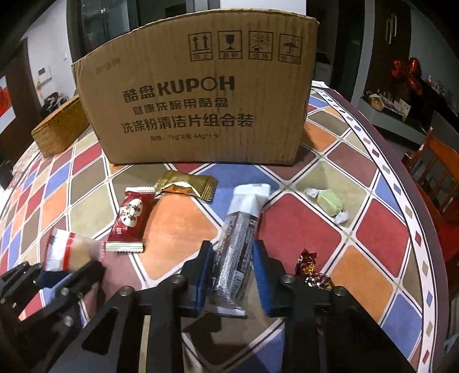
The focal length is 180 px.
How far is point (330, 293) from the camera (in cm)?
6.7
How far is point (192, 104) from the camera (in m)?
0.132
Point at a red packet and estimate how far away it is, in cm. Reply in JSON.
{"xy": [126, 233], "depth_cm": 12.1}
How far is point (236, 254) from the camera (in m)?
0.108
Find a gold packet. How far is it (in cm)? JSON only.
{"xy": [172, 182], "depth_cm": 16.1}
